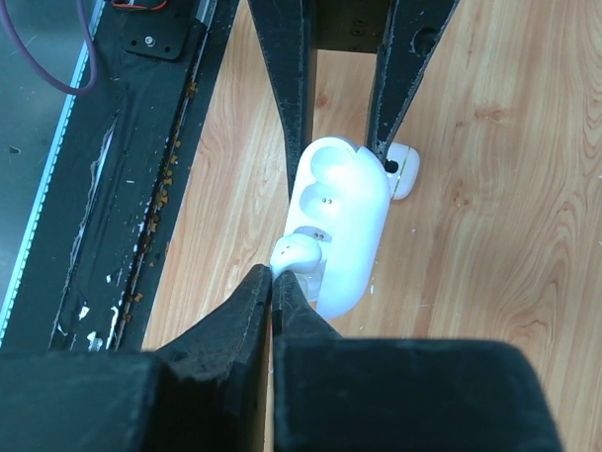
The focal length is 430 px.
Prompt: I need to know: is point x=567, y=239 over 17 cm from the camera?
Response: yes

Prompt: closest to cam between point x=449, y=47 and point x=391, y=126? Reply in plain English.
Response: Of point x=449, y=47 and point x=391, y=126, the one in front from the camera's view is point x=391, y=126.

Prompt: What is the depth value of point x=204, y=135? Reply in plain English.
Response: Point x=204, y=135 sits 44.9 cm from the camera.

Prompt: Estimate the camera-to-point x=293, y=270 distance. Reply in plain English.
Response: The range from the camera to point x=293, y=270 is 14.4 cm.

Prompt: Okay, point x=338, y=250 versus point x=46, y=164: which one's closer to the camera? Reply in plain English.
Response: Depth-wise, of point x=338, y=250 and point x=46, y=164, the nearer is point x=338, y=250.

